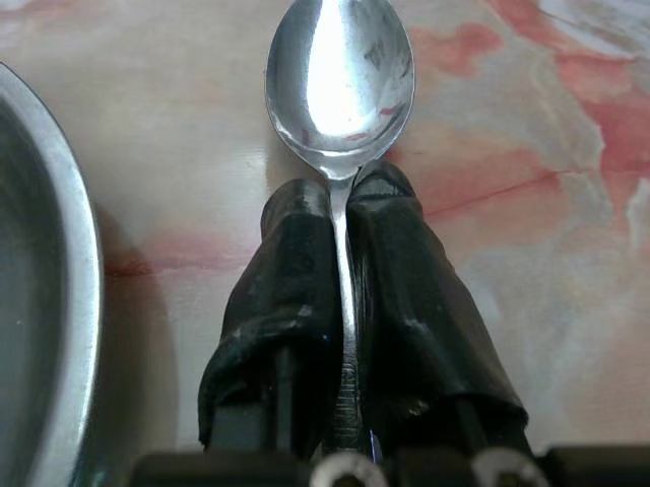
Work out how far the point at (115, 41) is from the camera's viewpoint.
140 mm
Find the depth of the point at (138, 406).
84 mm
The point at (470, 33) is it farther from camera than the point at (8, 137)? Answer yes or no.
yes
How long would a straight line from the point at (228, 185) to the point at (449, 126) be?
71 mm
